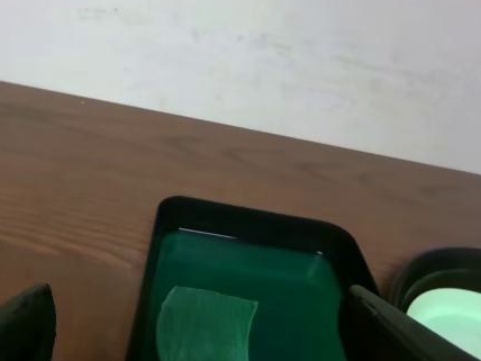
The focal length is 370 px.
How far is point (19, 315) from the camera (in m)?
0.077
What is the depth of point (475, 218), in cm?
48.8
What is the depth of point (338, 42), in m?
0.514
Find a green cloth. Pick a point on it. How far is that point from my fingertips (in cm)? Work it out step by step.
Where the fingertips would meet: at (195, 304), depth ≈ 9.5 cm
Green cloth: at (207, 316), depth ≈ 25.0 cm
Ahead = object depth − fingertip depth = 25.0 − 9.5 = 15.5 cm
Right of the fingertips ≈ 0.7 cm
Down from the fingertips ≈ 6.4 cm
Distance = √(ahead² + right² + down²) = √(15.5² + 0.7² + 6.4²) = 16.8 cm
